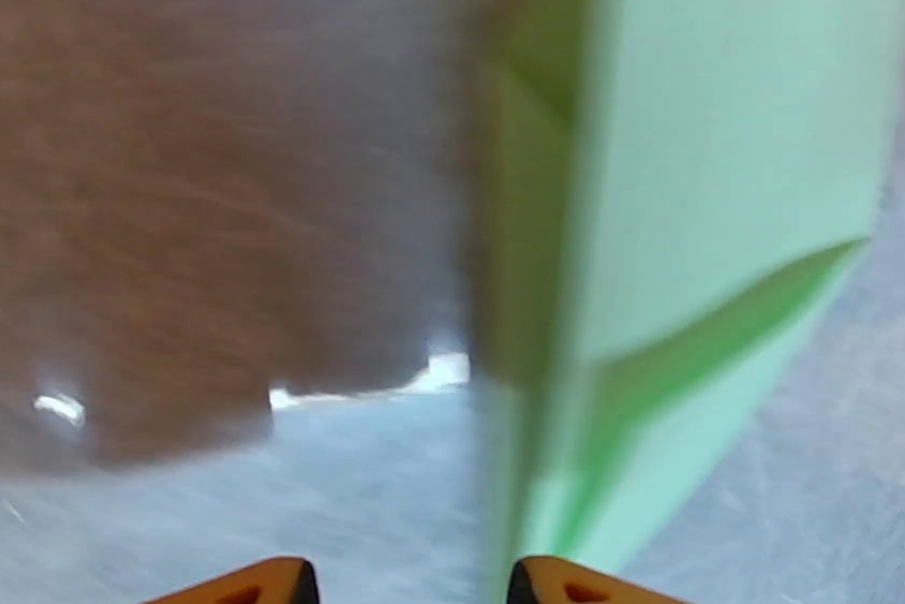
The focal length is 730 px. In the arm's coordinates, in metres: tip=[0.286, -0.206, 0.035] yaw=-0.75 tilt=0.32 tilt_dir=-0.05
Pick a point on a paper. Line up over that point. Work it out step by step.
Paper: at (698, 93)
Going straight down, the gripper lands at: (311, 450)
Error right in the picture ≈ 0.068 m
Error up in the picture ≈ 0.059 m
Picture right, in the arm's axes = (cos(yaw), sin(yaw)) = (cos(-0.75), sin(-0.75)) = (0.732, -0.682)
Picture up, in the arm's axes = (-sin(yaw), cos(yaw)) = (0.682, 0.732)
Move = error right * picture right + error up * picture up = 0.068 * (0.732, -0.682) + 0.059 * (0.682, 0.732) = (0.090, -0.003) m
New position = tip + move = (0.286, -0.206) + (0.090, -0.003) = (0.376, -0.209) m
Length of the move = sqrt(0.090^2 + (-0.003)^2) = 0.090 m
Already lined up (within 0.02 m)? 0.090 >= 0.02, so no
